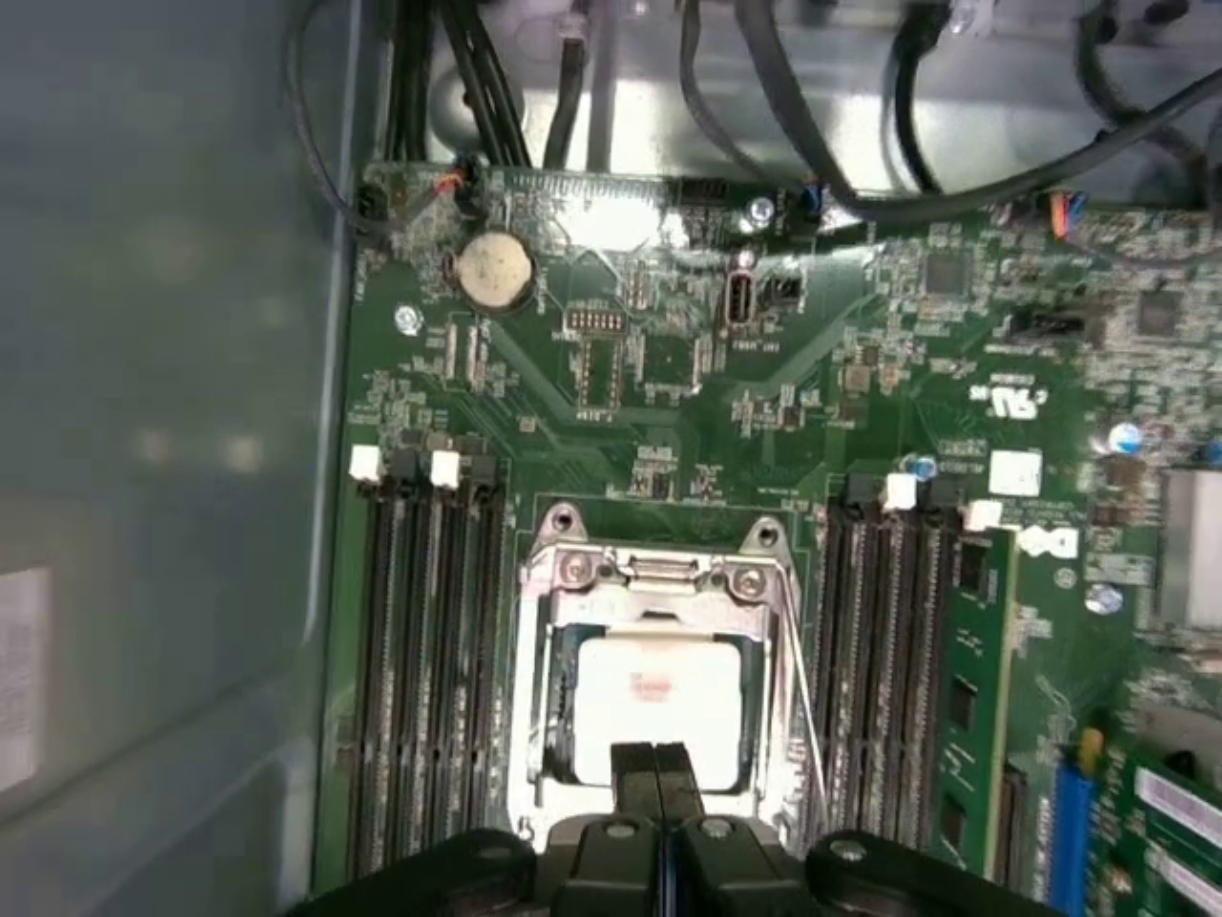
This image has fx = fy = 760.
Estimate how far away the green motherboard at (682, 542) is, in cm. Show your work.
Physical span ~ 22.4 cm
Opposite edges: (338, 526), (1158, 565)
Span in pixels = sqrt((1158 - 338)**2 + (565 - 526)**2) = 821 px
Distance = focal length * physical span / span in pixels = 760 * 22.4 / 821 = 20.7 cm
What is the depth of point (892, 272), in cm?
20.6
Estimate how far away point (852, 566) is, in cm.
20.3
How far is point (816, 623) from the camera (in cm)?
20.4
